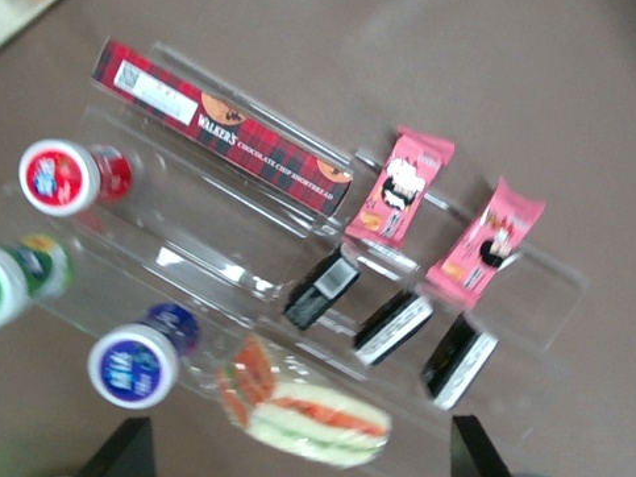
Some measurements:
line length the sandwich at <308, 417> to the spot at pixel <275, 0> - 0.41 metres.
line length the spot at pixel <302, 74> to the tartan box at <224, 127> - 0.14 metres.
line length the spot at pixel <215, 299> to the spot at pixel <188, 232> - 0.08 metres.
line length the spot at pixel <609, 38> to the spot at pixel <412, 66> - 0.21 metres.
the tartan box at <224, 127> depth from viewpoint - 0.44 metres.
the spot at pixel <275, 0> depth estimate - 0.53 metres.
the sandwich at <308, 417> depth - 0.35 metres.
